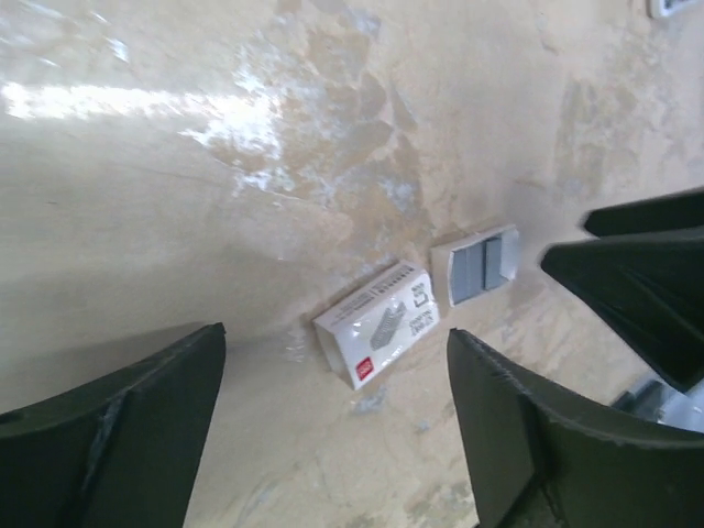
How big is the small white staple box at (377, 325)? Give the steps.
Physical size ≈ 5.6 cm
Edge pixels: (328, 359), (430, 289)
Size in the image = √((430 − 328)² + (359 − 289)²) = 124 px
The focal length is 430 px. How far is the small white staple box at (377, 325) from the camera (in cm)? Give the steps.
Depth = focal length × physical size ÷ size in the image = 430 × 5.6 ÷ 124 = 19.4 cm
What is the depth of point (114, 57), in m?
0.121
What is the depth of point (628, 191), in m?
0.359
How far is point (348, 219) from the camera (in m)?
0.183
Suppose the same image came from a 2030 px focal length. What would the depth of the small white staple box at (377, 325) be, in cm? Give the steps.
Depth = focal length × physical size ÷ size in the image = 2030 × 5.6 ÷ 124 = 91.7 cm
